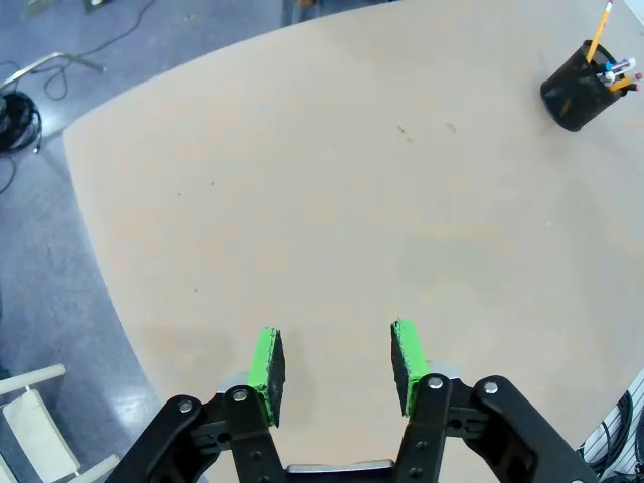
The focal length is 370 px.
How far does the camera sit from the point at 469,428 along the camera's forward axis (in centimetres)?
9.6

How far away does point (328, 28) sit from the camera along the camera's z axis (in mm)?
361

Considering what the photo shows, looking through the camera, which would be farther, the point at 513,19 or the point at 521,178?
the point at 513,19

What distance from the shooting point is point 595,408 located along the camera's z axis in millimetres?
315

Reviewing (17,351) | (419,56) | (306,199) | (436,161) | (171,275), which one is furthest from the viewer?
(17,351)

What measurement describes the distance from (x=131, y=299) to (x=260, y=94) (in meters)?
0.23

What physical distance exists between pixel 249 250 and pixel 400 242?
5.28 inches

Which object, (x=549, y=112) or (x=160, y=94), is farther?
(x=549, y=112)

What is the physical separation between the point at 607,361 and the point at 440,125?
1.140ft

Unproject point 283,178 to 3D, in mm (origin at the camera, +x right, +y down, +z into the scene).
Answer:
(-34, -60, 321)

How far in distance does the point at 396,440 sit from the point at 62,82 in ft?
5.88

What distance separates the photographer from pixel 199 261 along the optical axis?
299 mm

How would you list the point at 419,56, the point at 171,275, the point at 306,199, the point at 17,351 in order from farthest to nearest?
the point at 17,351 > the point at 419,56 > the point at 306,199 > the point at 171,275

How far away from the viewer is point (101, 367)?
3.437ft

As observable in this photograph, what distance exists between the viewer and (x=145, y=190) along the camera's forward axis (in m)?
0.30

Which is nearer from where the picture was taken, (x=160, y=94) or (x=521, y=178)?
(x=160, y=94)

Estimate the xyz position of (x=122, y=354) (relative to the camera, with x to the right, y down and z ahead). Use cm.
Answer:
(-67.3, 36.7, 106.8)

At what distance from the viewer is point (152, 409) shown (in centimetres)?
104.4

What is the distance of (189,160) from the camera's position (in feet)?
1.03

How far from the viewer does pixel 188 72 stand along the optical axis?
0.33 metres

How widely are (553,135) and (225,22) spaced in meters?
1.47

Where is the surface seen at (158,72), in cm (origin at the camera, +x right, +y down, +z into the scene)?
(-66.7, -70.7, 127.5)

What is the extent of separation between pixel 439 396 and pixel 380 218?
0.24 m
